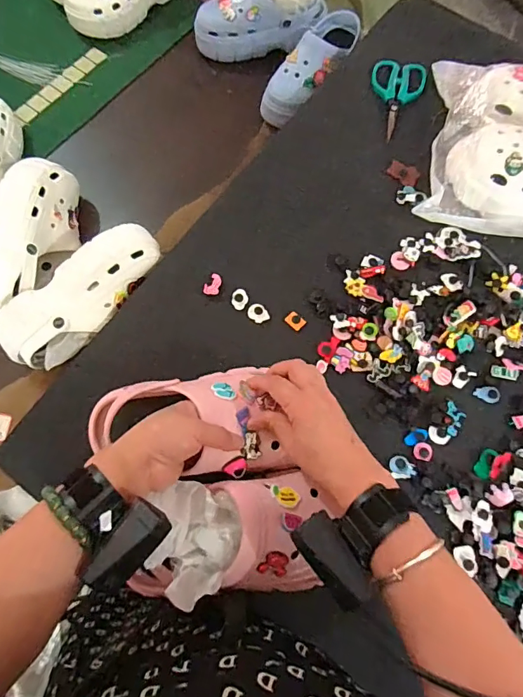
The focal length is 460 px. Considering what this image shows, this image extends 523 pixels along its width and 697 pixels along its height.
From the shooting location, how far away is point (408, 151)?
67.3 centimetres

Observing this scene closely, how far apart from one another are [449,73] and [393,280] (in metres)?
0.33

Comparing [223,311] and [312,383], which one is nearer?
[312,383]

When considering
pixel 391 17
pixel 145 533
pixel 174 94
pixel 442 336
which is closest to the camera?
pixel 145 533

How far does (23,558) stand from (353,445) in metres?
0.28

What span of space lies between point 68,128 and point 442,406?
2.545 ft

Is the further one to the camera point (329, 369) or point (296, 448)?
point (329, 369)

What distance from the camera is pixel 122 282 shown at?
2.029 feet

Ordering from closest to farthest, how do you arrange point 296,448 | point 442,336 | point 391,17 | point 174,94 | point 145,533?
1. point 145,533
2. point 296,448
3. point 442,336
4. point 391,17
5. point 174,94

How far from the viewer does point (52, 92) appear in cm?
81.1

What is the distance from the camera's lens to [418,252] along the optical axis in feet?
2.06

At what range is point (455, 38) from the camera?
743mm

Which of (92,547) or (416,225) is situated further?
(416,225)

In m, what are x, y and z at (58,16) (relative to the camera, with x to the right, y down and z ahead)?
(-0.398, -0.651, 0.836)

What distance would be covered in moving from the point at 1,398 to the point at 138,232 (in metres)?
0.31

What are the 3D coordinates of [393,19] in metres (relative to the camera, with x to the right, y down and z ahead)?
(0.221, -0.551, 0.740)

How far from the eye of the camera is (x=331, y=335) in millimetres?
594

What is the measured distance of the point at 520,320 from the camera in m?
0.58

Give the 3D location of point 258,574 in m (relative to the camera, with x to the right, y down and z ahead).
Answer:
(-0.004, 0.208, 0.440)

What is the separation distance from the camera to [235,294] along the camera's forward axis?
60.6 centimetres

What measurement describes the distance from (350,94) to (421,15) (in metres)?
0.20

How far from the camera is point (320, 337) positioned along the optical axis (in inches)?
23.38

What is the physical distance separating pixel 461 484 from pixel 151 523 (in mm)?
365
